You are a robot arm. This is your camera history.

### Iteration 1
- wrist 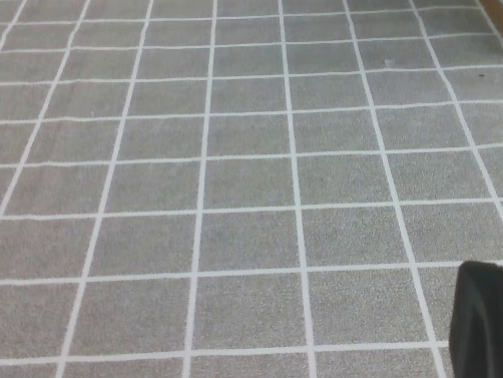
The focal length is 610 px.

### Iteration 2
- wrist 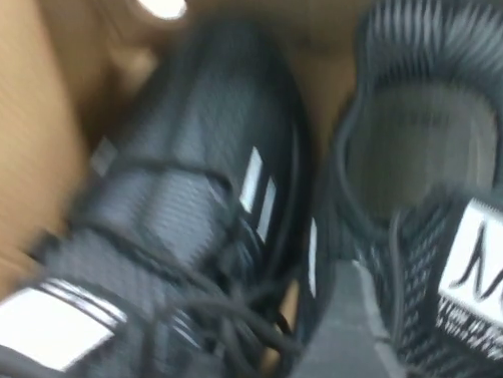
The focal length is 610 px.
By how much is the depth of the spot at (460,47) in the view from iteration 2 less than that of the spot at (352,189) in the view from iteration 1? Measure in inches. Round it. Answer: 4 in.
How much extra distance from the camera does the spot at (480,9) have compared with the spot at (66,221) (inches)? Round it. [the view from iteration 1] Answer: 5 in.
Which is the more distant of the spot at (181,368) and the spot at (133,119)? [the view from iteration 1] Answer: The spot at (133,119).
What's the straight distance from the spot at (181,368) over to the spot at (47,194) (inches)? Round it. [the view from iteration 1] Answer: 5 in.
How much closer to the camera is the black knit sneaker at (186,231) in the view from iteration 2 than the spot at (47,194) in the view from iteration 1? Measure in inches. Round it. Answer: 4 in.
